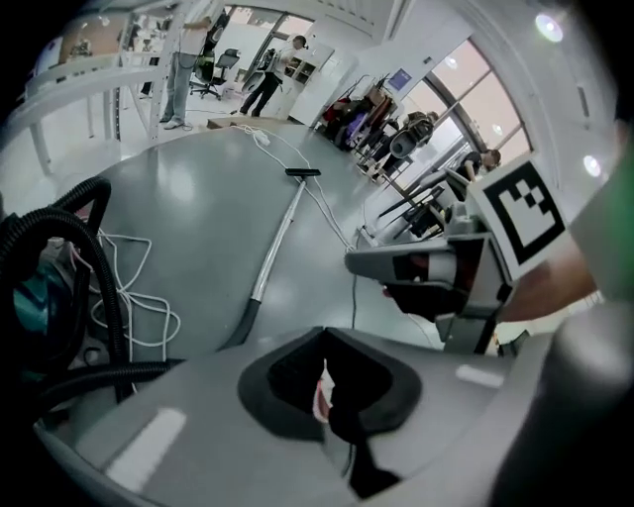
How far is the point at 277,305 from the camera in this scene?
43.9 cm

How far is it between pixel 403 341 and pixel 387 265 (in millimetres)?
774

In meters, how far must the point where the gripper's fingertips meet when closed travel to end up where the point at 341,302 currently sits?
0.50

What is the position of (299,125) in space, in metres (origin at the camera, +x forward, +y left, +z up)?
(2.163, 0.391, 2.270)

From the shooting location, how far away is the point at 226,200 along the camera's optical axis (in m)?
0.52

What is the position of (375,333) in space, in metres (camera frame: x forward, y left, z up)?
(0.581, -0.235, -0.349)

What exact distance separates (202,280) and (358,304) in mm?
579

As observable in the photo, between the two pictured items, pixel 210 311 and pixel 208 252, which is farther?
pixel 208 252

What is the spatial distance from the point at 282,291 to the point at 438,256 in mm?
453

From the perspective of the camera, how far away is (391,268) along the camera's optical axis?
0.391 feet

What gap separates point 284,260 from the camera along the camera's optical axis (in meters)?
0.54

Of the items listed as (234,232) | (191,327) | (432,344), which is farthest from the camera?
(432,344)

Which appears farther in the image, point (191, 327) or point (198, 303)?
point (198, 303)

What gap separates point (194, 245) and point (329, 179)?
1.15 m

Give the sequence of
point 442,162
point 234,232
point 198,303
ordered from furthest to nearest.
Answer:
point 442,162 > point 234,232 > point 198,303

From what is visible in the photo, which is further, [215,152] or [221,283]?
[215,152]

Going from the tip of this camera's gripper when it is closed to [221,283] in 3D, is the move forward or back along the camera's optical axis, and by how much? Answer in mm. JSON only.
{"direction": "forward", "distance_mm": 264}

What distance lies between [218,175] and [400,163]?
3.13 meters

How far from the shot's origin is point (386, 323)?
649mm

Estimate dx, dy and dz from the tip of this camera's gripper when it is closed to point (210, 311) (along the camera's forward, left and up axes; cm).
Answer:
(21.2, 29.7, -10.0)

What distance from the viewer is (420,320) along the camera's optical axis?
818mm

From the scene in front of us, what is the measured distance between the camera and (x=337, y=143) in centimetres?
254.6

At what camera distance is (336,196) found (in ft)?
3.61

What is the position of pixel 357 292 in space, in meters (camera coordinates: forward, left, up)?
(0.658, -0.161, -0.182)

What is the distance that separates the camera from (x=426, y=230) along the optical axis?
179.2 centimetres

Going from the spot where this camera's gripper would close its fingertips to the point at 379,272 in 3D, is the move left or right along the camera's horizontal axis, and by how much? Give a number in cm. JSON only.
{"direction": "right", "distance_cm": 4.4}

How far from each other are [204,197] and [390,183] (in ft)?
12.24
